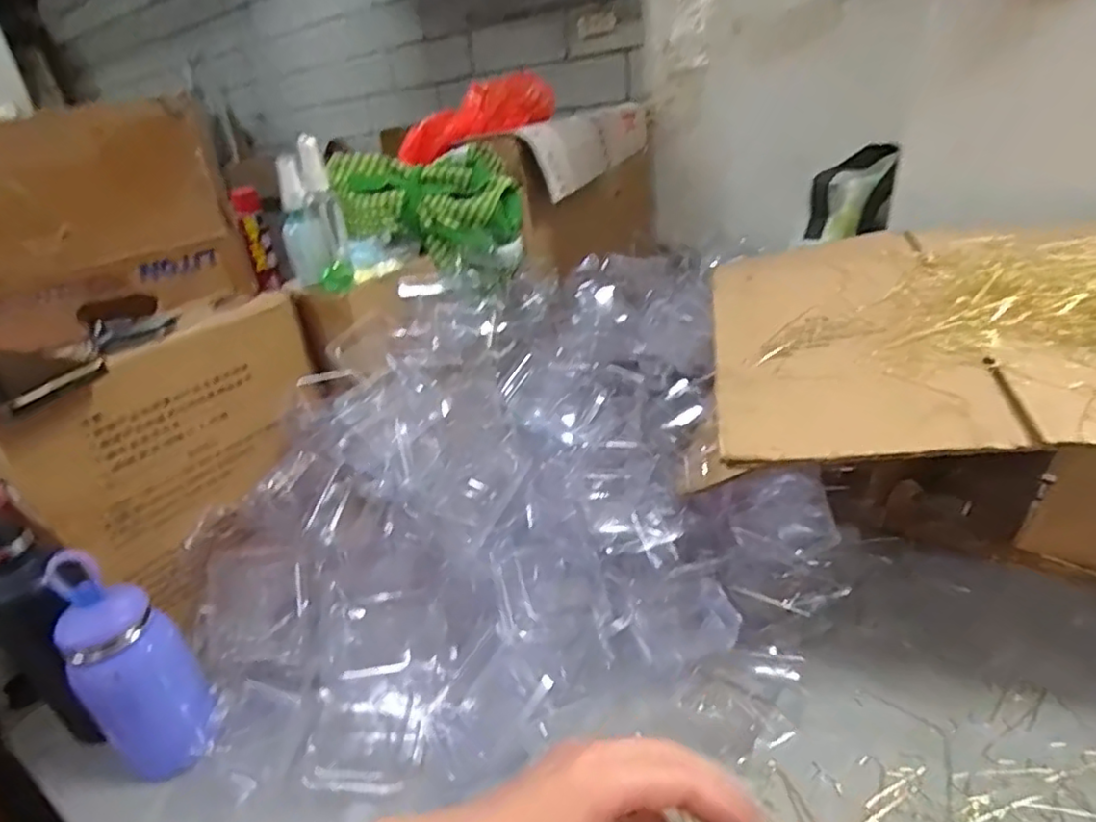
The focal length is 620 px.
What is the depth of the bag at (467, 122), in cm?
79.3
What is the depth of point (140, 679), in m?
0.42
